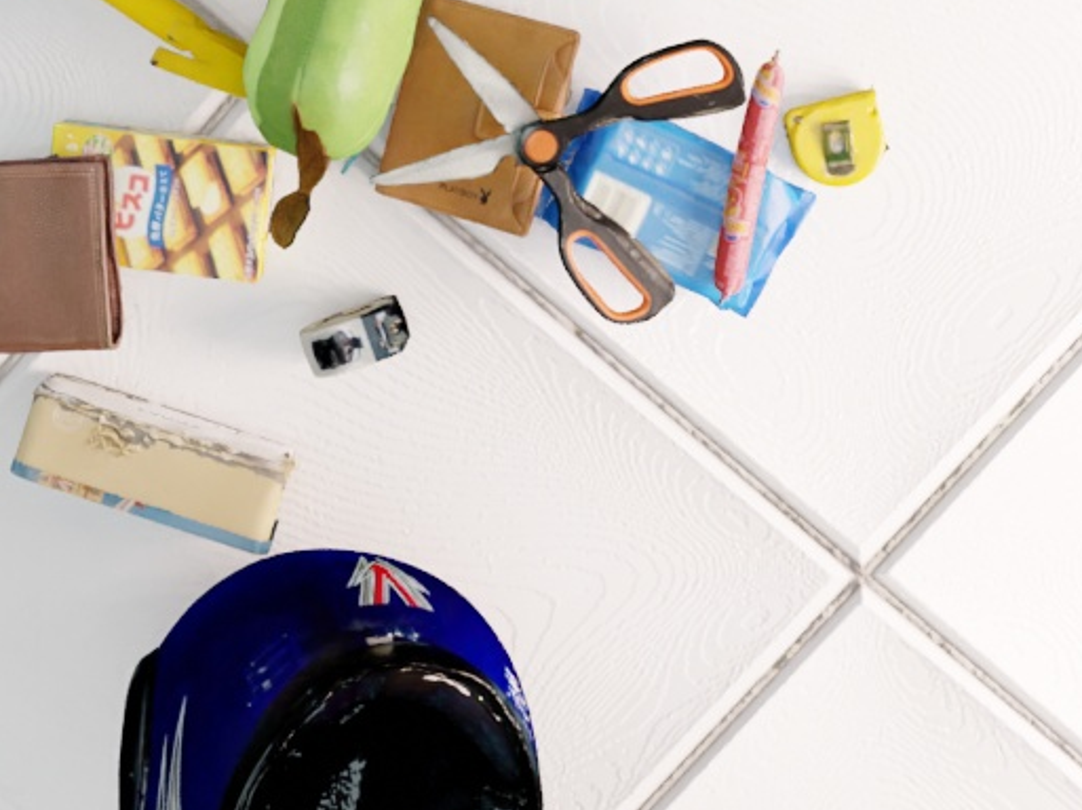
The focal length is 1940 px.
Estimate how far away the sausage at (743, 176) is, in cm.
114.4
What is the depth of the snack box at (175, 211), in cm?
121.7
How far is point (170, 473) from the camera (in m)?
1.175
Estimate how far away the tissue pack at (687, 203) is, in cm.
118.5
